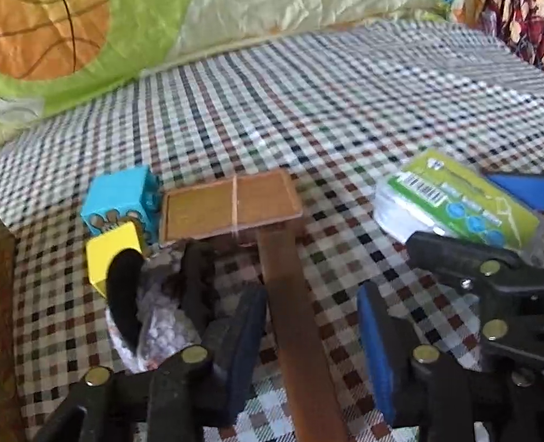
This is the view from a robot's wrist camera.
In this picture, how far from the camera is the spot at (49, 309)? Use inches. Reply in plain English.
Around 6.0 inches.

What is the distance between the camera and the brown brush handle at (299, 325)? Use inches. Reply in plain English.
Depth: 4.4 inches.

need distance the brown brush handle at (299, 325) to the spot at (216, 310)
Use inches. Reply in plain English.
About 1.9 inches, straight-line.

